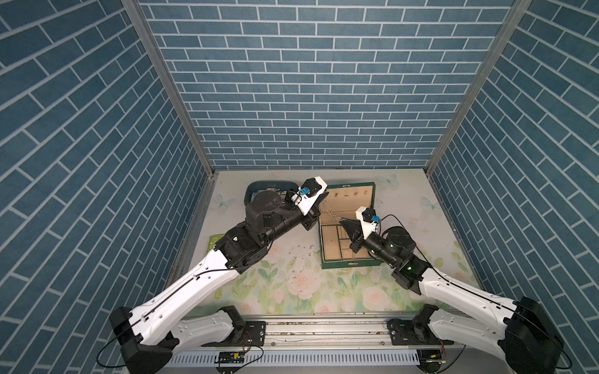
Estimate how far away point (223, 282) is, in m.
0.45
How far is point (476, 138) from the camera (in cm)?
92.8
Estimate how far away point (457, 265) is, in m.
0.91
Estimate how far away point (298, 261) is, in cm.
91.4
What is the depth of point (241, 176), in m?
1.21
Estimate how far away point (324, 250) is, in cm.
88.9
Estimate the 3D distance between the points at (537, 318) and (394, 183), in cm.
80.7
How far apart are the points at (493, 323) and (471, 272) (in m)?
0.52
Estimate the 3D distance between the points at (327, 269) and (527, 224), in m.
0.66
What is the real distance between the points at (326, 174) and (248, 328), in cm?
78.4
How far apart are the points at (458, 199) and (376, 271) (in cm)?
51.7
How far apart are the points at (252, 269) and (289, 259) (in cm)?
14.7
